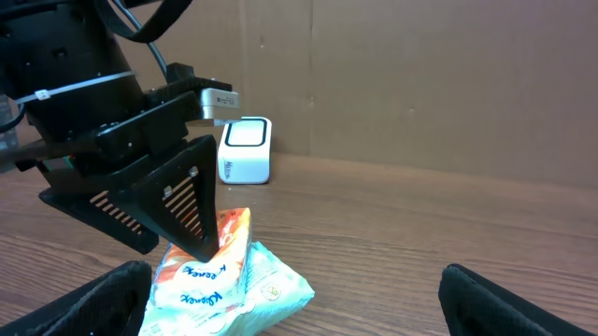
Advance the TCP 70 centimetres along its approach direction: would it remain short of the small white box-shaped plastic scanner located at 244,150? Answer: Nope
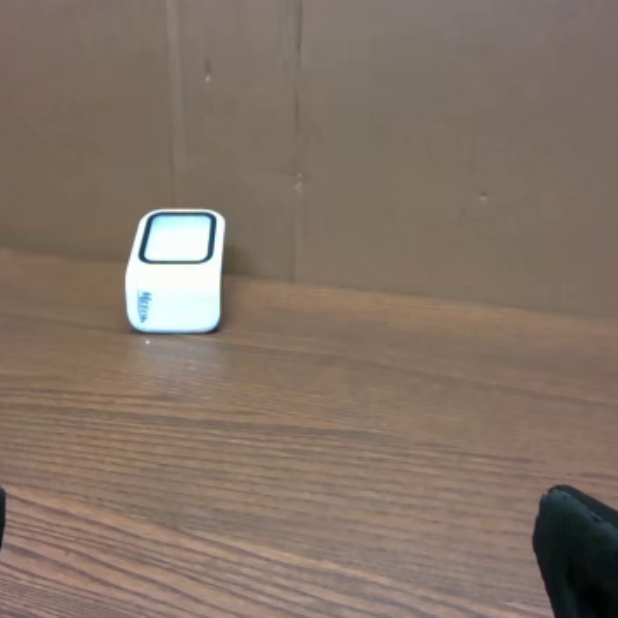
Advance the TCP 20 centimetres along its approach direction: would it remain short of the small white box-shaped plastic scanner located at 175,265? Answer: Yep
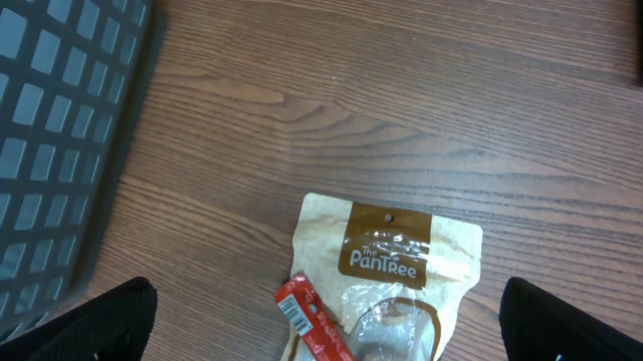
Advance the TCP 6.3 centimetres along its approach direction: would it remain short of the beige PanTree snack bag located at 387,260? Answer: Yep
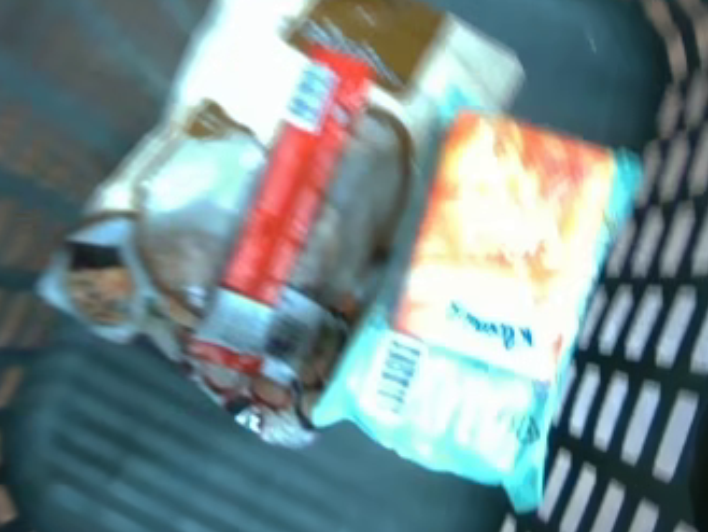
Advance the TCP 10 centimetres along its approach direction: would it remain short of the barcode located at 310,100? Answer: Yep
